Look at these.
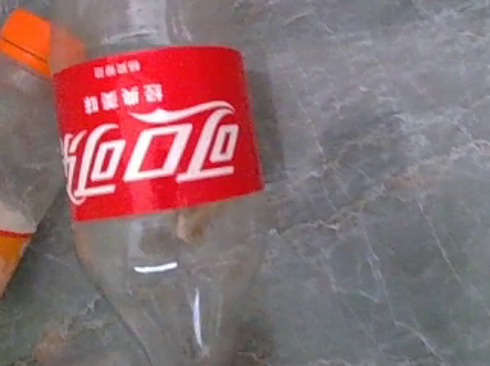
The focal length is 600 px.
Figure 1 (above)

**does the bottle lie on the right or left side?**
Left

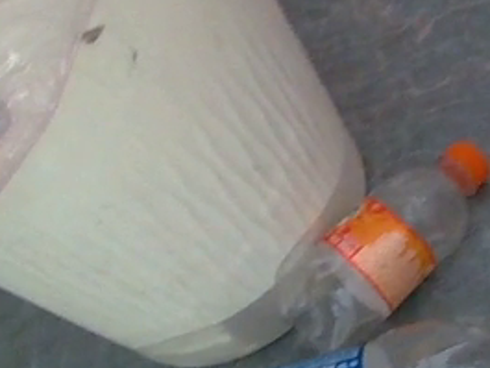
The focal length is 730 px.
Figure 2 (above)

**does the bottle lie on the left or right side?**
Right

